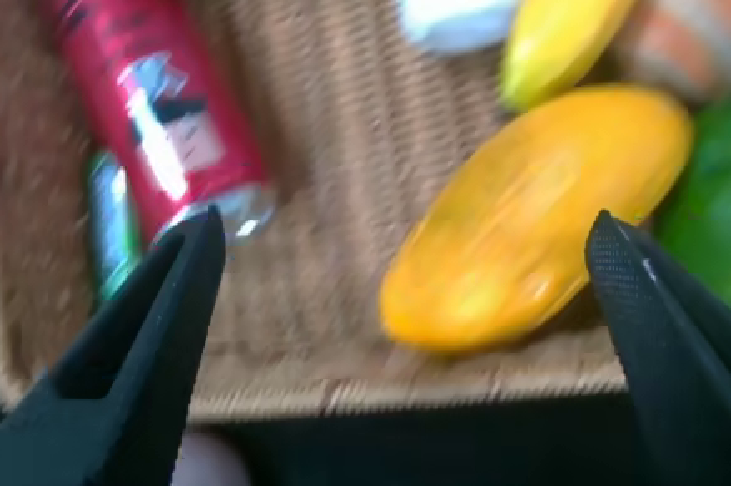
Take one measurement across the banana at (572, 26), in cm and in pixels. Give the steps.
True span ~ 3.2 cm
Edges: (522, 1), (608, 44)
Span in the image = sqrt((608 - 522)**2 + (44 - 1)**2) = 96 px
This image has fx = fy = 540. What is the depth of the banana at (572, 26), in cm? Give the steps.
Distance from the camera = focal length * true span / span in the image = 540 * 3.2 / 96 = 18.0 cm
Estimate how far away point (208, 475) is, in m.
0.230
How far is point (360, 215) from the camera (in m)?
0.244
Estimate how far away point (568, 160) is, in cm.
15.8
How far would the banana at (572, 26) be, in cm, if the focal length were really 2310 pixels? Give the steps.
Distance from the camera = focal length * true span / span in the image = 2310 * 3.2 / 96 = 77.0 cm
